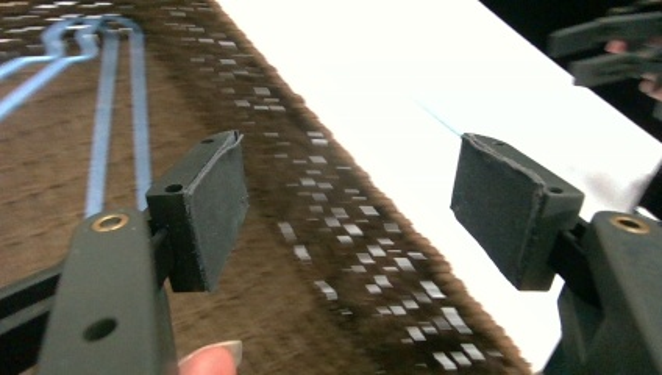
Depth reading at the basket at (258, 258) in mm?
=> 235mm
Guess how far the point at (216, 207) is from the lens. Measure in mm.
=> 90mm
Tell me the distance from the viewpoint to the point at (83, 174). Measure in mm.
=> 232mm
Estimate the distance between the camera and the point at (295, 146). Measure in mm.
=> 178mm
Estimate how far from the lens the point at (500, 197) is. Measure in mm.
=> 93mm
What's the distance to the point at (230, 308) from the camera position in mm?
=> 213mm
